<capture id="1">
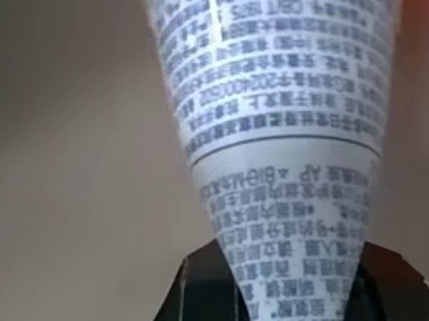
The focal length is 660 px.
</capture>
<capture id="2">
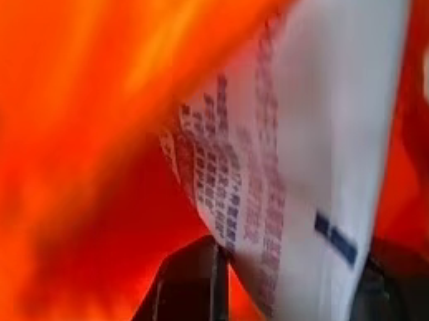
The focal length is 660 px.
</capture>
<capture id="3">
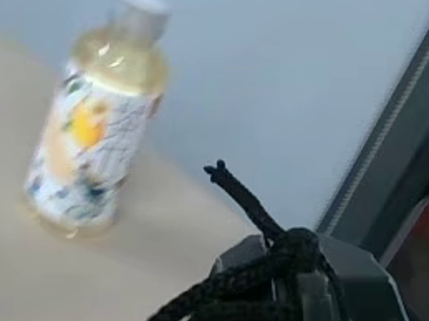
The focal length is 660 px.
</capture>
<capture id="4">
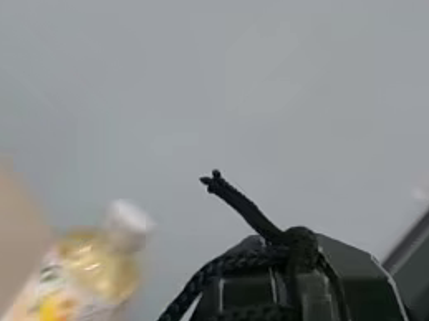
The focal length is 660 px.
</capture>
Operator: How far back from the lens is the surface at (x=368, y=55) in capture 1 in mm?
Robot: around 76 mm
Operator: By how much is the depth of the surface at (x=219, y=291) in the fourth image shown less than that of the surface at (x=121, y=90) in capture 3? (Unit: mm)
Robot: 336 mm
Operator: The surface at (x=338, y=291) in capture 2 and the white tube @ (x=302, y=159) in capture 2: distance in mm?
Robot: around 16 mm
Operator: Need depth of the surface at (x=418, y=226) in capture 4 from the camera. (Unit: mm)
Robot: around 630 mm
